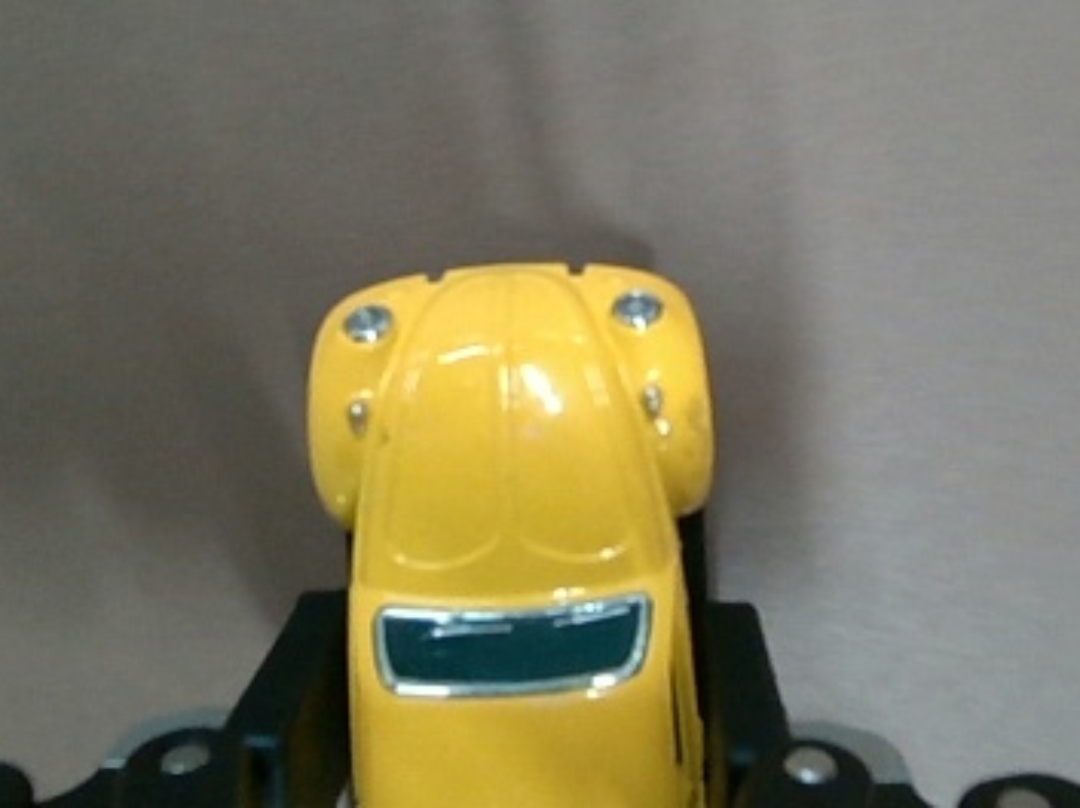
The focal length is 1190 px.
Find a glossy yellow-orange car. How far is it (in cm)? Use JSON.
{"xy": [518, 616], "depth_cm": 12.1}
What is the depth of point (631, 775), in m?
0.120
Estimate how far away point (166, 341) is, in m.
0.149
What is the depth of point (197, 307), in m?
0.149
